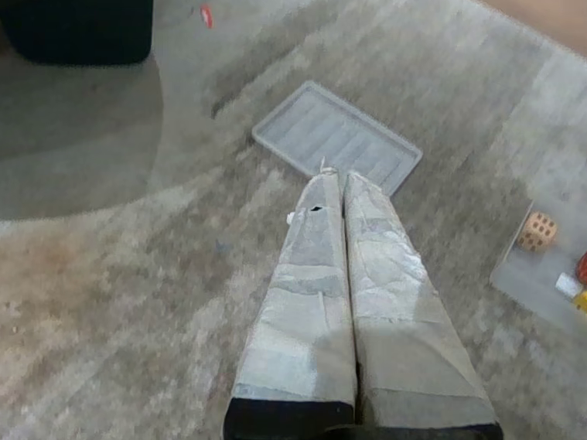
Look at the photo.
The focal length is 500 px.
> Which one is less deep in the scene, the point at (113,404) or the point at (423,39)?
The point at (113,404).
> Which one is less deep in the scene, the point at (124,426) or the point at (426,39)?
The point at (124,426).
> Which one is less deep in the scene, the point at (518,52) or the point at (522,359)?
The point at (522,359).
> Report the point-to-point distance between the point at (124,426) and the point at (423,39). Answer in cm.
About 96.1 centimetres.
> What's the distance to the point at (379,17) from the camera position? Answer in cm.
About 113.5 centimetres.
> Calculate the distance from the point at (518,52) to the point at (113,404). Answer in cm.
About 108.4 centimetres.
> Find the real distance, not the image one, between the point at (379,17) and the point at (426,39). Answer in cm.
About 11.9 centimetres.
